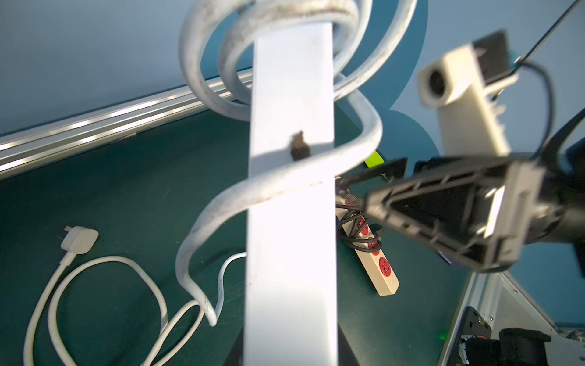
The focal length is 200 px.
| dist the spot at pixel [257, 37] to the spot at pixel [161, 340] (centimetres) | 33.4 |
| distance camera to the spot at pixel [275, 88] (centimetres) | 6.7 |
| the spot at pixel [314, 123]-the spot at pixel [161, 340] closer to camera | spot at pixel [314, 123] |
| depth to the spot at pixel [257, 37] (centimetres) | 6.5 |
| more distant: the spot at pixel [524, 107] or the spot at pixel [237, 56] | spot at pixel [524, 107] |
